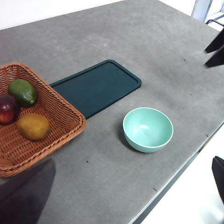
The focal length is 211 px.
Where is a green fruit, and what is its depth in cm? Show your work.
Pixel: (23, 91)
Opposite edges: (13, 81), (34, 103)
Size in the image = √((34 - 13)² + (103 - 81)²) = 30 px
True size ≈ 7.4 cm
Depth = focal length · true size / size in the image = 211 · 7.4 / 30 = 52.0 cm
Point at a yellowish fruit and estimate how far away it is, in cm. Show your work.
Pixel: (33, 126)
Opposite edges: (19, 119), (48, 133)
Size in the image = √((48 - 19)² + (133 - 119)²) = 32 px
True size ≈ 6.8 cm
Depth = focal length · true size / size in the image = 211 · 6.8 / 32 = 44.8 cm
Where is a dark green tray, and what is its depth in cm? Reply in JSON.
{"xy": [96, 86], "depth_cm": 63.7}
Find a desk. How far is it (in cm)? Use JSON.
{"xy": [177, 84], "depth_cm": 70.5}
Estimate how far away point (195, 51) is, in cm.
87.0
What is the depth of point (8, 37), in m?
0.743
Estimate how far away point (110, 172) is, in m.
0.461
